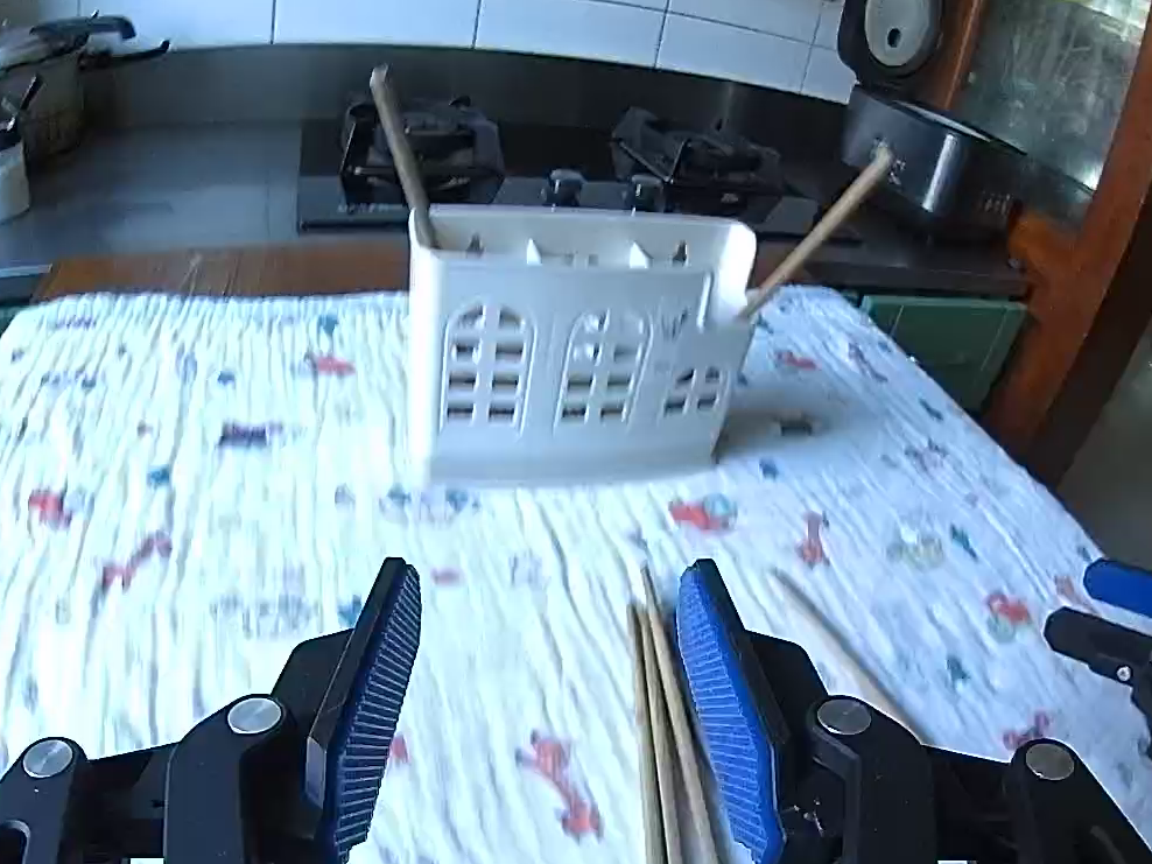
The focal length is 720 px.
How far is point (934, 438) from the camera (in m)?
0.518
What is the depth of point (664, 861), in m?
0.236
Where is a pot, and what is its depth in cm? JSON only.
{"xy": [49, 95], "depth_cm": 73.1}
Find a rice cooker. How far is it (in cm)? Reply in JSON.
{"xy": [915, 111], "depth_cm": 96.8}
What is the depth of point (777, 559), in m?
0.384
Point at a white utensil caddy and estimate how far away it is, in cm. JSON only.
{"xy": [583, 344], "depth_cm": 36.1}
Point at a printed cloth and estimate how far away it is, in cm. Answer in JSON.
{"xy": [169, 531], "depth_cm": 33.8}
